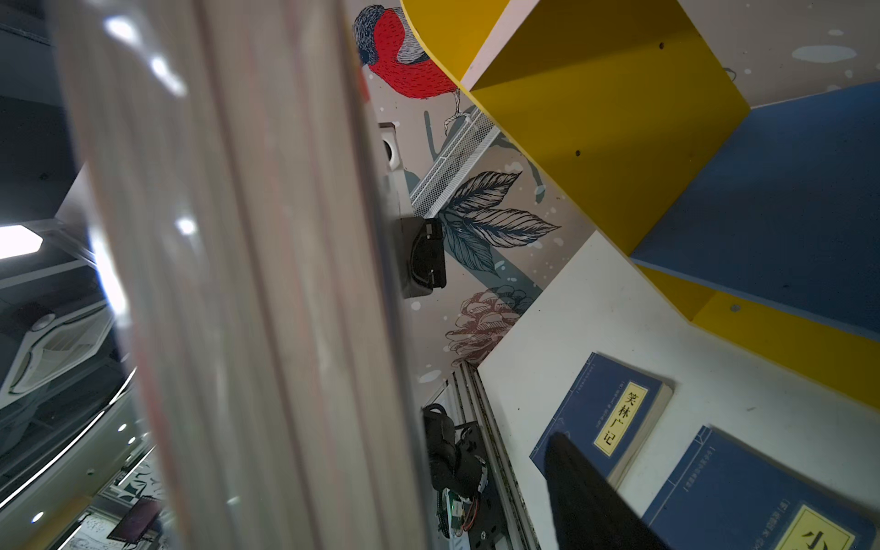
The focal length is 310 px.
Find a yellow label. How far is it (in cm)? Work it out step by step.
Pixel: (621, 417)
Edge pixels: (601, 450), (639, 385)
Apparent size = √((639 - 601)² + (450 - 385)²) = 75 px
True size ≈ 9.3 cm
Distance = focal length × true size / apparent size = 310 × 9.3 / 75 = 38.4 cm
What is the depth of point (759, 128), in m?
0.324
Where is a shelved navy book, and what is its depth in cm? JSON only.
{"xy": [728, 501], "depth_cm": 28.2}
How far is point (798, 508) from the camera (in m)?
0.246
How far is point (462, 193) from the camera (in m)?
0.735
